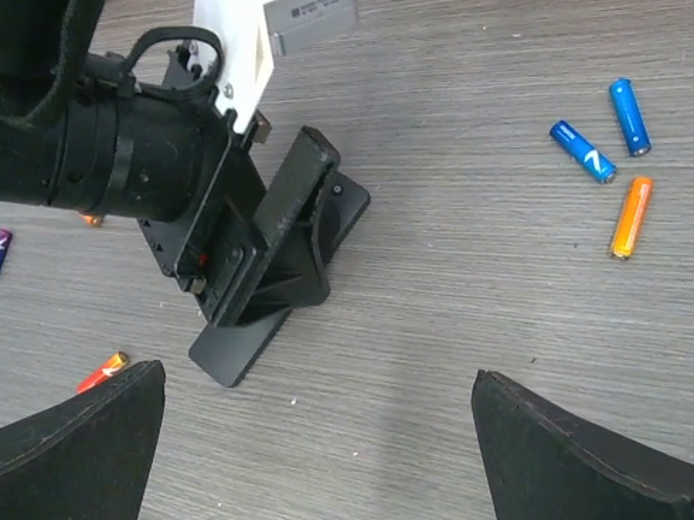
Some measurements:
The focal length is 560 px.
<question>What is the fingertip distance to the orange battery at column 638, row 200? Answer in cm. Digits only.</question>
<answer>21.5</answer>
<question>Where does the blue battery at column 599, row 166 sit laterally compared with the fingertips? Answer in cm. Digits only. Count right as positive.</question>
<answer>14.3</answer>
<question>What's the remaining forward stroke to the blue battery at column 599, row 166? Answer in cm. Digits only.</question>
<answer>16.0</answer>
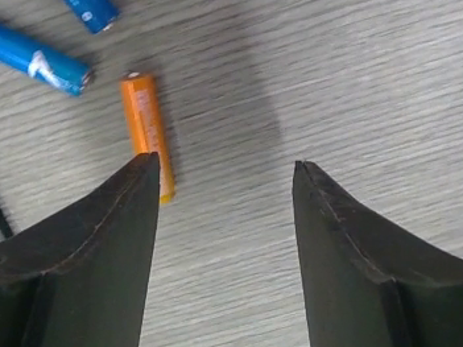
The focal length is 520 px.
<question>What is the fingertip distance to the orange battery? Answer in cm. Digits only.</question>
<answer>3.1</answer>
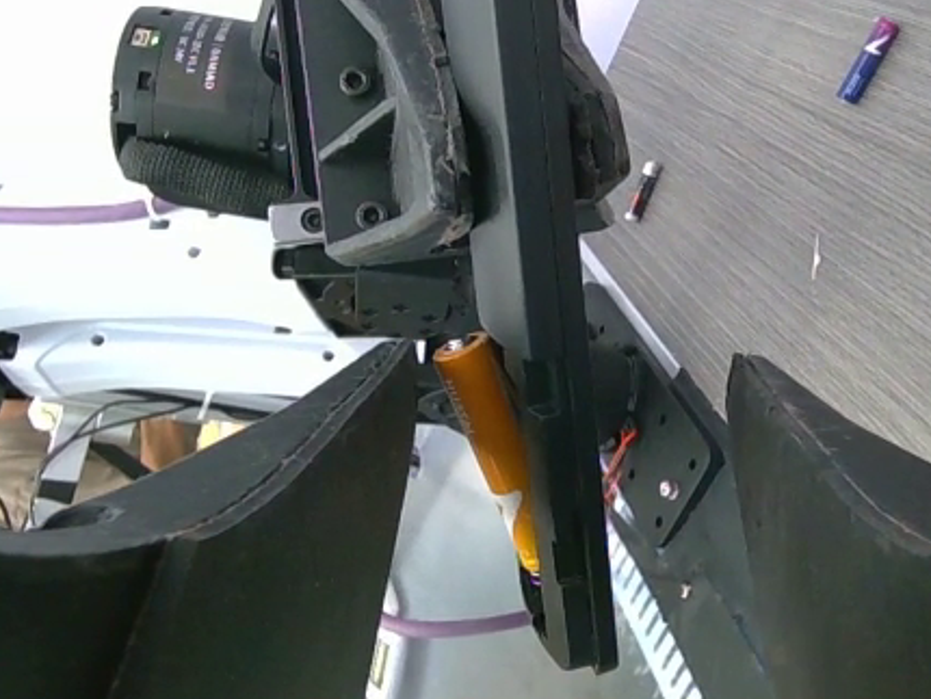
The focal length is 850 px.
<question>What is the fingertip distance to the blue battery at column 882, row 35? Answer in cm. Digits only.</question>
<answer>32.5</answer>
